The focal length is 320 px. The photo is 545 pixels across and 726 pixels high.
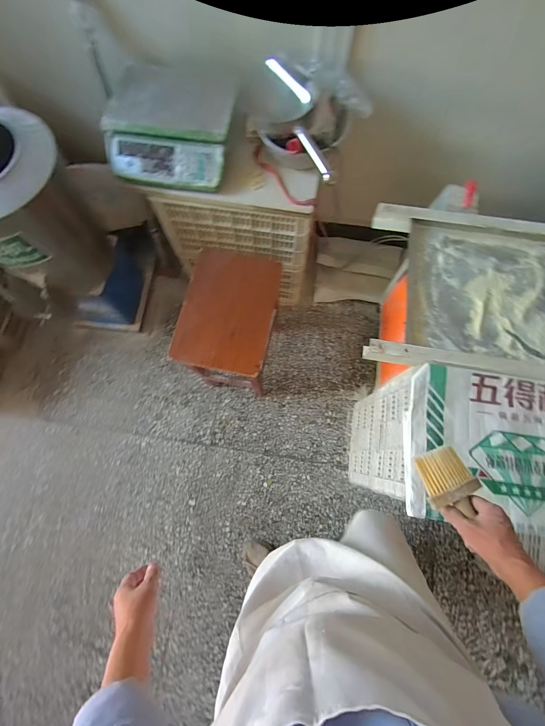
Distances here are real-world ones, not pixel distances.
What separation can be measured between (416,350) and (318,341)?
0.670 metres

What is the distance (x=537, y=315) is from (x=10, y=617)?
1959mm

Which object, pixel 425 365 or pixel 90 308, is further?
pixel 90 308

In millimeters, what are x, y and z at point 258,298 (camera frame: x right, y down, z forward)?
(-39, -182, 900)

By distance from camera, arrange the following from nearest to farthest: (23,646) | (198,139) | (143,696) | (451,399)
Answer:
(143,696) < (451,399) < (198,139) < (23,646)

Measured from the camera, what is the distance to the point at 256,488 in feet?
4.080

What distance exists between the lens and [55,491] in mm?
1242

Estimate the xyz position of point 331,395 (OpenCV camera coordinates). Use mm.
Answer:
(252, 140, 1353)

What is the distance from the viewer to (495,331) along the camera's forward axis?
33.41 inches

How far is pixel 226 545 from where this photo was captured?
3.894 feet

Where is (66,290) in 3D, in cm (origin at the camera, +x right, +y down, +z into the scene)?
(-68.0, -23.9, 104.4)

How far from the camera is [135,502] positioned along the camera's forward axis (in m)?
1.227

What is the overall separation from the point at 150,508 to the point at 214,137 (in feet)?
4.122

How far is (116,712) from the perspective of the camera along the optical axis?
34.1 cm

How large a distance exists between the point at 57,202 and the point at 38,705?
1.610 meters

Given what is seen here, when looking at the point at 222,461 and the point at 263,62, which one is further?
the point at 222,461

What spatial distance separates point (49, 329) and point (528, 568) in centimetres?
169.7

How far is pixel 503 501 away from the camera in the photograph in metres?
0.686

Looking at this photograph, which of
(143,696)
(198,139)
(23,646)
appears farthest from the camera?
(23,646)

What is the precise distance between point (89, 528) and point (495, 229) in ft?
5.594

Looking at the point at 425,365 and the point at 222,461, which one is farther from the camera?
the point at 222,461

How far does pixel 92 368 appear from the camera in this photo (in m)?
1.392

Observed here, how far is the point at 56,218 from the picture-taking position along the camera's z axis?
90.7 cm
